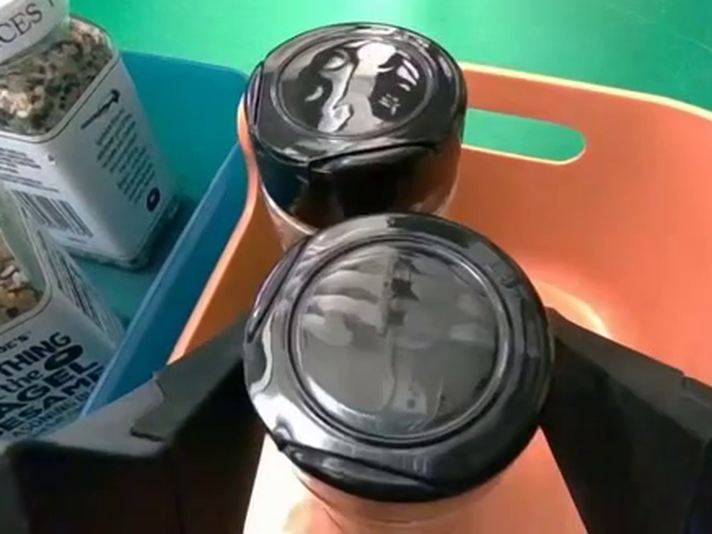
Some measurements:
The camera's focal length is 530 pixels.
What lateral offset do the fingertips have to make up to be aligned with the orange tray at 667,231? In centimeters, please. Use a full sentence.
The left/right gap between the gripper fingers and the orange tray at 667,231 measures 8.7 centimeters to the right.

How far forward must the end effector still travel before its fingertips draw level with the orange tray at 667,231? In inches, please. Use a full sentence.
In the pointing direction, the distance still to close between the jaws and the orange tray at 667,231 is 2.2 inches.

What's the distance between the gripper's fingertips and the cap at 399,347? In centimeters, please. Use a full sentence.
The Euclidean distance from the gripper fingertips to the cap at 399,347 is 3.6 centimeters.

